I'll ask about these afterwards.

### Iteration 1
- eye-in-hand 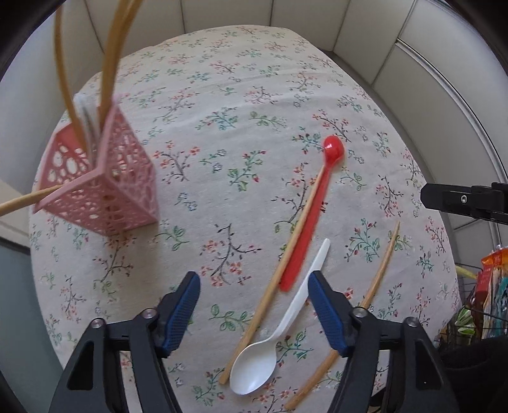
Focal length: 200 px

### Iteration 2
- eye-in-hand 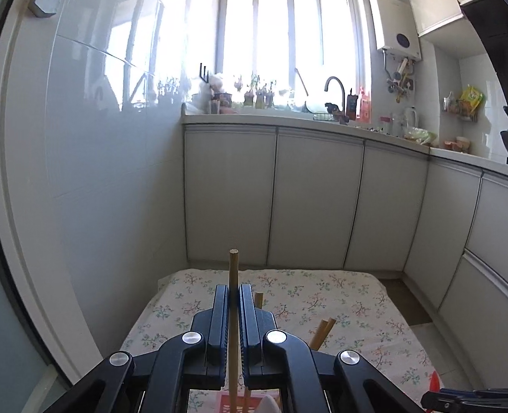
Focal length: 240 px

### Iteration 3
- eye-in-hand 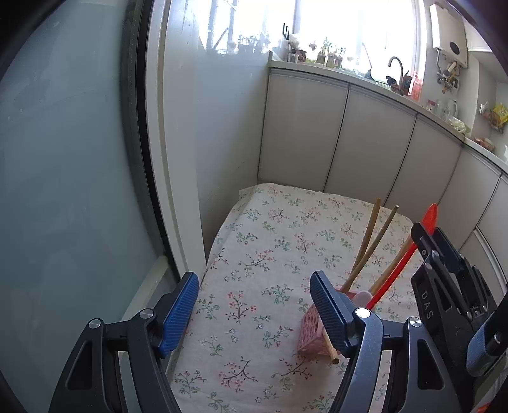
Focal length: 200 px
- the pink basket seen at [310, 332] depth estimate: 23.3 cm
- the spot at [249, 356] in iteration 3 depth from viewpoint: 24.5 cm
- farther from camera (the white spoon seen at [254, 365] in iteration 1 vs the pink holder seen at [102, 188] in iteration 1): the white spoon
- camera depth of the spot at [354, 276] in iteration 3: 22.1 cm
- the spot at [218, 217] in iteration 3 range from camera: 70.6 cm
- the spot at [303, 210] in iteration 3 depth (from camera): 54.3 cm
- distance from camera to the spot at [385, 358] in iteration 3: 23.1 cm
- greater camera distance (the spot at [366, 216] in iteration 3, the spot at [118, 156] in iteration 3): the spot at [366, 216] in iteration 3
